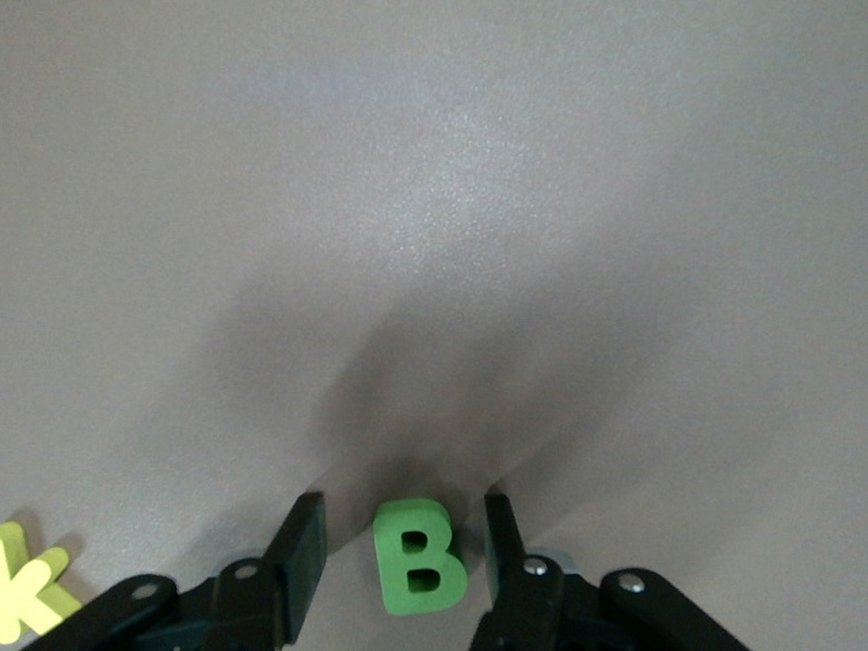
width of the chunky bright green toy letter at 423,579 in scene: 2.0 centimeters
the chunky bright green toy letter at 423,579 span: 3.2 centimeters
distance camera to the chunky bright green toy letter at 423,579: 15.2 centimeters
